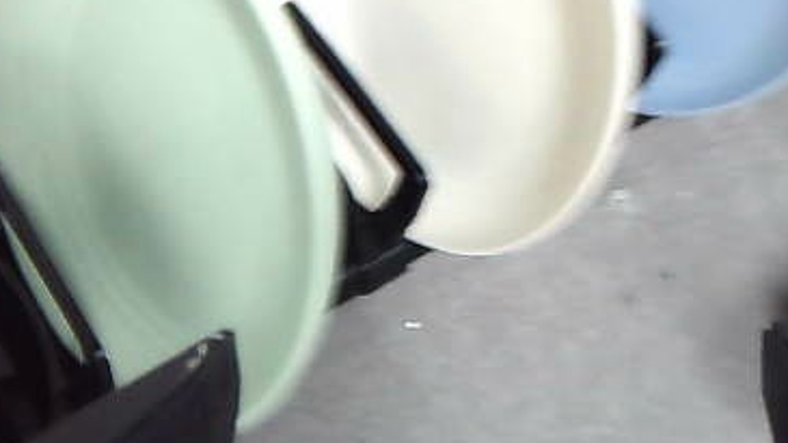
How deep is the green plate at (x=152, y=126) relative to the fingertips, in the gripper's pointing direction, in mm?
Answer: About 236 mm, forward only.
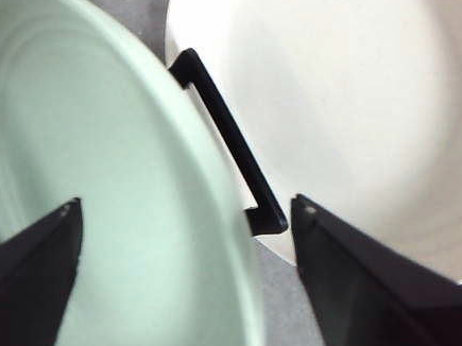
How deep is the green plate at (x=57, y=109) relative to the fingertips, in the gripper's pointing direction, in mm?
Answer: About 73 mm, forward only.
